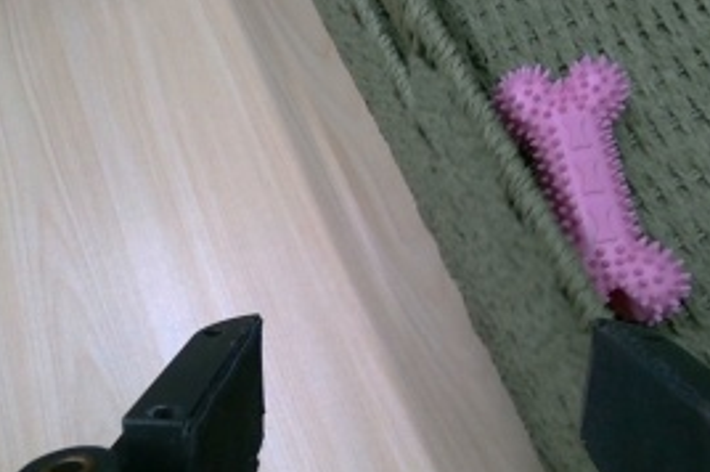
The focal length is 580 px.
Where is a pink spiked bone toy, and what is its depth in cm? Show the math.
Position in the image: (560, 112)
Opposite edges: (556, 82), (671, 312)
Apparent size = √((671 − 556)² + (312 − 82)²) = 257 px
Actual size ≈ 10.6 cm
Distance = focal length × actual size ÷ apparent size = 580 × 10.6 ÷ 257 = 23.9 cm
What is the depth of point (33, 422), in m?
0.264
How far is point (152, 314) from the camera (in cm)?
27.1
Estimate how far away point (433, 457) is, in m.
0.238
